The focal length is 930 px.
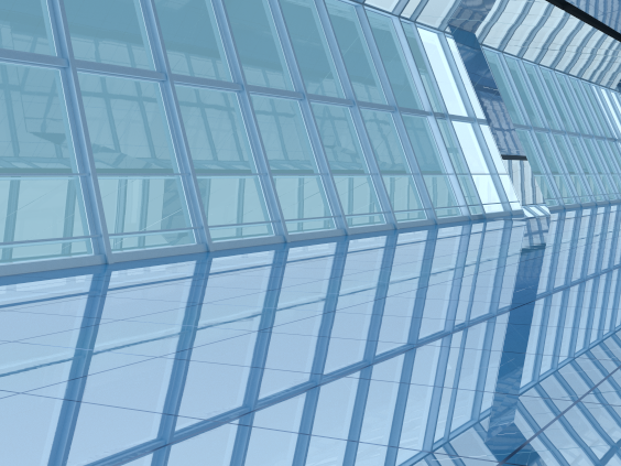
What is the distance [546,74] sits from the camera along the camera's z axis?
55.4 meters

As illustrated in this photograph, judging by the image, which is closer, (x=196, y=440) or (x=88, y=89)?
(x=196, y=440)

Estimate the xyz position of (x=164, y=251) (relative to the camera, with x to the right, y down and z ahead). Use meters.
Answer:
(-1.73, 0.22, 11.84)

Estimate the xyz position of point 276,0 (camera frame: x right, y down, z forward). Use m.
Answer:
(-0.53, -3.91, 16.47)

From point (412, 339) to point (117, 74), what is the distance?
7.34 meters

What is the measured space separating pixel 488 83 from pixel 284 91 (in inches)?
338

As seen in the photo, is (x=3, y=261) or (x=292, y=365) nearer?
(x=292, y=365)

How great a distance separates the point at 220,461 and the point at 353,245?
1035 centimetres

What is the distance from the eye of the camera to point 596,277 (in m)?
9.10

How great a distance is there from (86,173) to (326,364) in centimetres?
658

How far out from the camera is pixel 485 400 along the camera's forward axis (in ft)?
13.9

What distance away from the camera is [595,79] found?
36.9 m

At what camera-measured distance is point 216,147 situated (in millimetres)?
41108

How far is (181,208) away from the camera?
138 feet

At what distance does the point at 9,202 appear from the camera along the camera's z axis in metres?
48.0

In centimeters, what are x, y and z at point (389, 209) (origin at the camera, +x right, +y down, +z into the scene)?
(141, -44, 1797)

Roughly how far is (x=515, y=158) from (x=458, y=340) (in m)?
17.4

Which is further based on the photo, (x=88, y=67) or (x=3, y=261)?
(x=3, y=261)

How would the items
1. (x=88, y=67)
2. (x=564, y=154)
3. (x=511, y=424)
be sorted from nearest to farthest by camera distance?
(x=511, y=424) < (x=88, y=67) < (x=564, y=154)

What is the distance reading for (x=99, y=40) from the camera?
45.5 metres

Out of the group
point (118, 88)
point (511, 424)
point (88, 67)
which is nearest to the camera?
point (511, 424)

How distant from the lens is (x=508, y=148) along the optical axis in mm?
22263

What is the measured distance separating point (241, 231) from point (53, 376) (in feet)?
117
